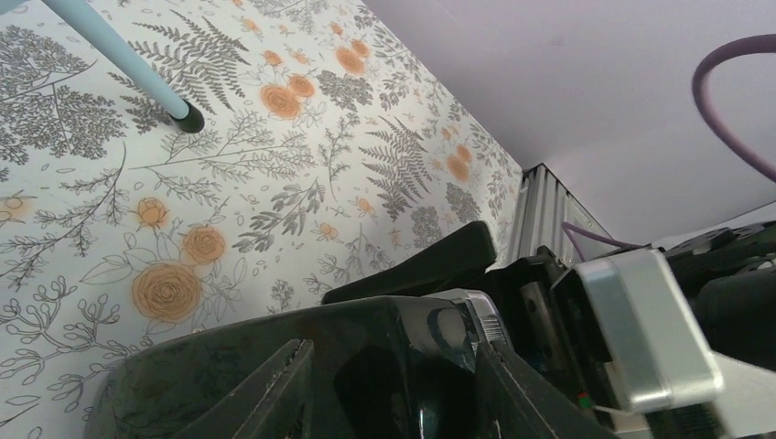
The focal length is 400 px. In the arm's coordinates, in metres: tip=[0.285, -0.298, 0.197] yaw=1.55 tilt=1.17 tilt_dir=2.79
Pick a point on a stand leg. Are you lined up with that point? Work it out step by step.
Stand leg: pixel (149, 78)
Where the gripper would land if lowered straight down: (397, 361)
Gap right in the image ≈ -0.091 m
Gap up in the image ≈ 0.179 m
Image right, in the arm's axes = (cos(yaw), sin(yaw)) = (cos(1.55), sin(1.55)) = (0.021, 1.000)
Image up, in the arm's axes = (-sin(yaw), cos(yaw)) = (-1.000, 0.021)
Move = gap right * image right + gap up * image up = -0.091 * (0.021, 1.000) + 0.179 * (-1.000, 0.021) = (-0.181, -0.087) m
New position = tip + move = (0.285, -0.298) + (-0.181, -0.087) = (0.104, -0.385) m
Distance to move = sqrt((-0.181)^2 + (-0.087)^2) = 0.201 m
Lined up (within 0.02 m)? 0.201 >= 0.02, so no
